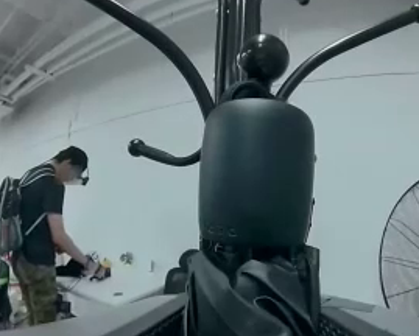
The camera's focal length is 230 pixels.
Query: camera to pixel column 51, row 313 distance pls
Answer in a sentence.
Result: The depth of pixel column 51, row 313 is 116.7 cm.
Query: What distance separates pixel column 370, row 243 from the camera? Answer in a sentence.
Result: Pixel column 370, row 243 has a depth from the camera of 106.0 cm.
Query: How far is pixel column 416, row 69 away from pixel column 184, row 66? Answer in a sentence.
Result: Measured in 3D, the distance from pixel column 416, row 69 to pixel column 184, row 66 is 165.7 cm.
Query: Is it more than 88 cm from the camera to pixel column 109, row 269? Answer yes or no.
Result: yes
